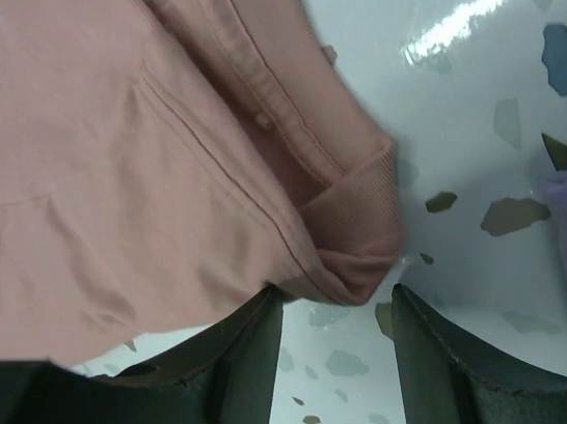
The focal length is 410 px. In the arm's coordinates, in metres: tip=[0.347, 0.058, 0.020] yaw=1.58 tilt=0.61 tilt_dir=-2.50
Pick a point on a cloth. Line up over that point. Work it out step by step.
Cloth: at (191, 163)
Where the gripper would land: (335, 295)
Offset right in the picture ≈ -0.045 m
Offset up in the picture ≈ 0.048 m
Picture right, in the arm's axes = (cos(yaw), sin(yaw)) = (cos(1.58), sin(1.58)) = (-0.009, 1.000)
Picture up, in the arm's axes = (-sin(yaw), cos(yaw)) = (-1.000, -0.009)
Move = offset right × picture right + offset up × picture up = -0.045 × (-0.009, 1.000) + 0.048 × (-1.000, -0.009) = (-0.048, -0.045) m
Target = tip + move = (0.347, 0.058) + (-0.048, -0.045) = (0.299, 0.013) m
Length of the move = √((-0.048)² + (-0.045)²) = 0.066 m
Already lined up (within 0.02 m)? 0.066 ≥ 0.02, so no
